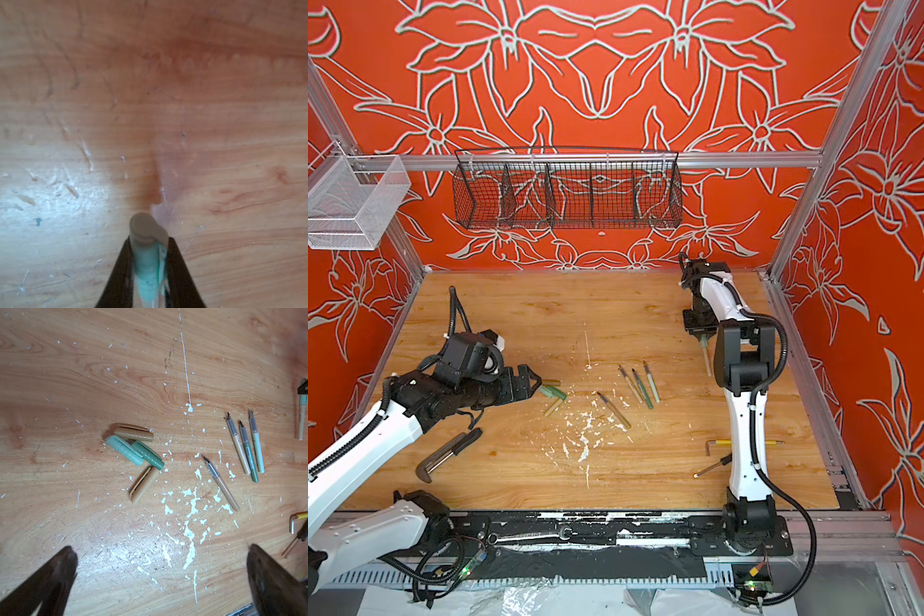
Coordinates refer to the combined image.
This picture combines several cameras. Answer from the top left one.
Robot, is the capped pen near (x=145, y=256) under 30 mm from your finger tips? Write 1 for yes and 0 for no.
1
